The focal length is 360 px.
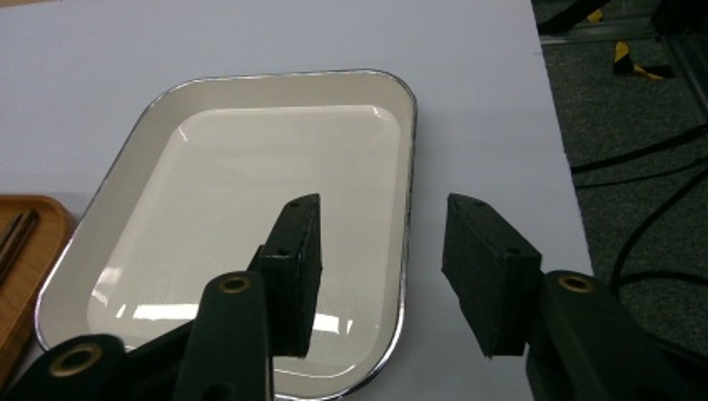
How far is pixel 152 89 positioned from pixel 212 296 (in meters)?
0.225

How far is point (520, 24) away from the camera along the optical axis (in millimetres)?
209

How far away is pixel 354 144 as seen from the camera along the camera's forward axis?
0.597 feet

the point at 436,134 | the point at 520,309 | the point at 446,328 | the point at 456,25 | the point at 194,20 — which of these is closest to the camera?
the point at 520,309

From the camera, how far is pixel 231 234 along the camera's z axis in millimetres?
169

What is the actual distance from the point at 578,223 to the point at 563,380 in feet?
0.318

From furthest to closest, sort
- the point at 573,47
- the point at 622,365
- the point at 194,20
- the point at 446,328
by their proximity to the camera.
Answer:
1. the point at 573,47
2. the point at 194,20
3. the point at 446,328
4. the point at 622,365

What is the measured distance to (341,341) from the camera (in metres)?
0.134

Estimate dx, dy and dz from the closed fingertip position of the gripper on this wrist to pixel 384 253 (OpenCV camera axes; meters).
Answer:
(0.004, 0.013, 0.037)

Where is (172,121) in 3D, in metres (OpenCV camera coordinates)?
(-0.104, -0.046, 0.208)

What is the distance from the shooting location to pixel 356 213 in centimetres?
16.2

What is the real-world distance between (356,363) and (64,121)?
0.816 feet

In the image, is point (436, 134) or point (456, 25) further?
point (456, 25)

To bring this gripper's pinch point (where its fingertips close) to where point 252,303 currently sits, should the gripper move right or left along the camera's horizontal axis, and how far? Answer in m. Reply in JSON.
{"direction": "left", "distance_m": 0.026}

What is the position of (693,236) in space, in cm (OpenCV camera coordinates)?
(67.8, 6.9, 71.4)

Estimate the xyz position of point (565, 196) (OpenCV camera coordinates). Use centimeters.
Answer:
(8.9, -0.2, 15.0)

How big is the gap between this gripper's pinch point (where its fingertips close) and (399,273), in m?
0.032

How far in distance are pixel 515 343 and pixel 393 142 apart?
0.119 meters

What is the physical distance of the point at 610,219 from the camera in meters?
0.759

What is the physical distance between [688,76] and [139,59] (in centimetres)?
118.6

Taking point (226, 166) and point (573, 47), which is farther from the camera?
point (573, 47)

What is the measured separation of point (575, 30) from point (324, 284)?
1.216 m

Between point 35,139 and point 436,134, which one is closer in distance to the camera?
point 436,134

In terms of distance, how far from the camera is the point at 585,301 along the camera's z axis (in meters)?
0.062

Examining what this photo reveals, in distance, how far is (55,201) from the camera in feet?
0.597

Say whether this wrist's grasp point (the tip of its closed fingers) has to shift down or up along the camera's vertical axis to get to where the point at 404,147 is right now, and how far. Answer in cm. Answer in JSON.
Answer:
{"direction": "up", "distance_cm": 3.4}

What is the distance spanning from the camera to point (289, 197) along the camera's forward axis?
0.174 metres
